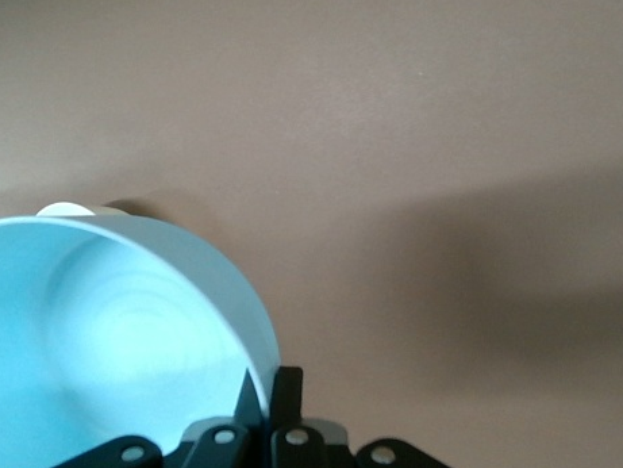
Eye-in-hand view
- please estimate depth for the surface at (103, 18)
Measure in centimetres.
- around 38.5 centimeters
- please estimate depth for the surface at (577, 280)
Measure in centimetres.
- around 28.2 centimeters
- please estimate depth for the surface at (552, 156)
Measure in centimetres.
- around 27.5 centimeters
- please estimate depth for the surface at (31, 107)
Measure in centimetres.
- around 43.5 centimeters
